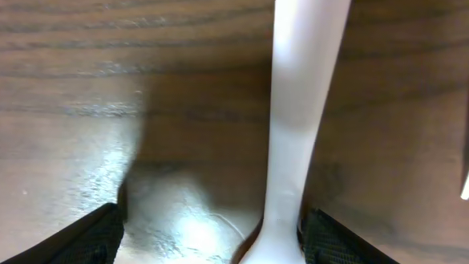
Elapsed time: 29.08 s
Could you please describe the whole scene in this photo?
A close-up view shows a dark brown wooden surface with visible grain and patches of soft glare. A smooth, pale, slender object that looks like a utensil handle runs from the top edge down to the bottom, between two dark, blurry gripper fingers. A small part of another pale object is just visible at the right edge.

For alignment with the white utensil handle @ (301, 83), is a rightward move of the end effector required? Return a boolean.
True

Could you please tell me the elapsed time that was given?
29.08 s

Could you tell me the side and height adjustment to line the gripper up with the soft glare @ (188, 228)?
8 mm left, then 5 mm down.

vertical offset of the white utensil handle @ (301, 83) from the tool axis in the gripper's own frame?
50 mm up.

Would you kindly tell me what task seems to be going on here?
Apparently picking up a utensil-like object

